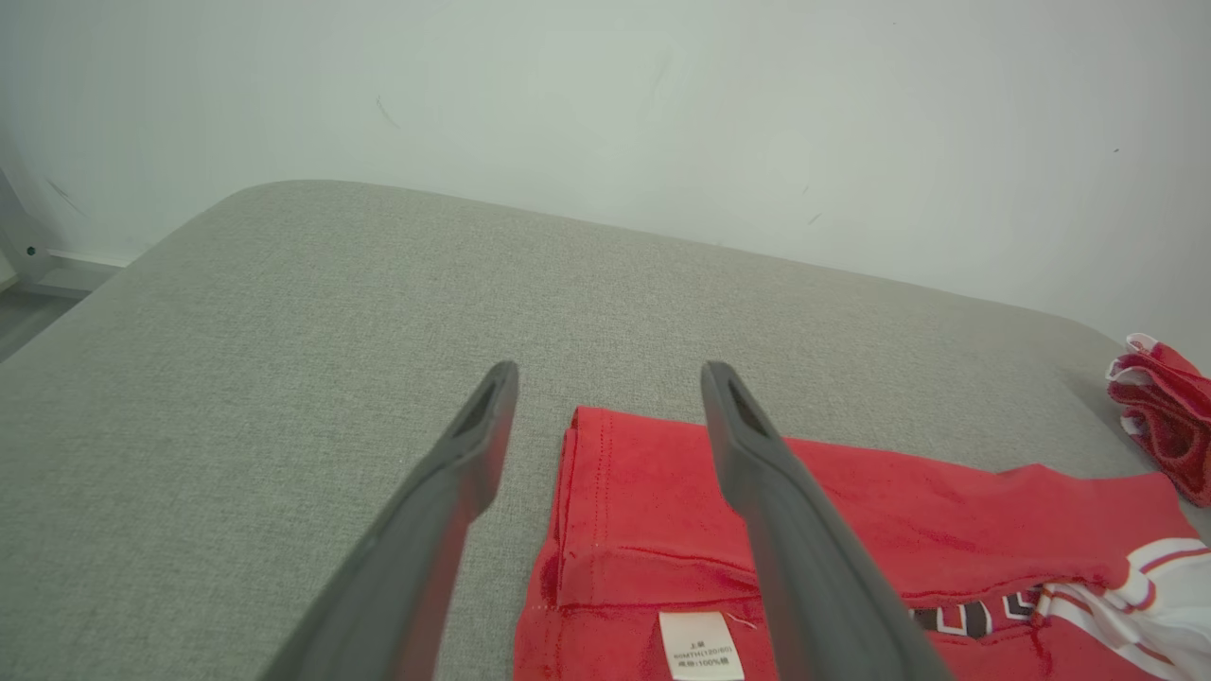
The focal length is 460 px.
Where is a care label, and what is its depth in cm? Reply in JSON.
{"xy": [700, 649], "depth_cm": 16.2}
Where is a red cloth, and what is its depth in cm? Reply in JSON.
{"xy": [973, 535], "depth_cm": 23.0}
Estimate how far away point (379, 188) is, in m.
0.436
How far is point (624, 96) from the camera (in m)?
0.535
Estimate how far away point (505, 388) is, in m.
0.099
